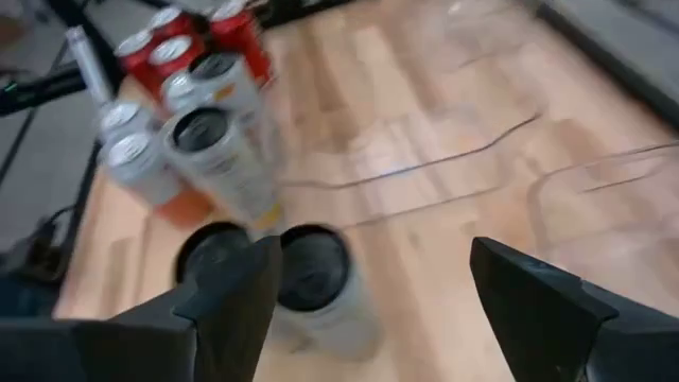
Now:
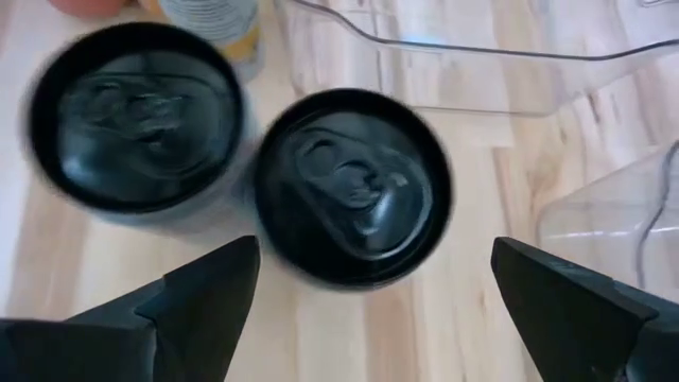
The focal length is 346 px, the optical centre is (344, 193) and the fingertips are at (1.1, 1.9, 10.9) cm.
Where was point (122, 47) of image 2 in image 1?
[205, 235]
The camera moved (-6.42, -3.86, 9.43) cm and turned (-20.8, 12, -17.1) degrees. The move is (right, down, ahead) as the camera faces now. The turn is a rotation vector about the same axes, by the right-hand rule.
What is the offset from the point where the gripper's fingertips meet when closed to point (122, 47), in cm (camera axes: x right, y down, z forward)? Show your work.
Match in image 1: (205, 235)
Lens distortion: small
Without the rotation = (205, 235) rotated by (20.8, -12, 17.1) degrees = (115, 43)
Disparity in x = 115 − 122 = -7 px, too small to triangulate
Estimated depth ≈ 10.1 cm
Right of the camera = (x − centre x) × depth / focal length = (122 − 344) × 10.1 / 346 = -6.5 cm
Down from the camera = (y − centre y) × depth / focal length = (47 − 193) × 10.1 / 346 = -4.3 cm
Offset = (right, down, depth) − fingertips = (-6.5, -4.3, 10.1) − (1.1, 1.9, 10.9) = (-7.6, -6.2, -0.8) cm
Between the fingers? no
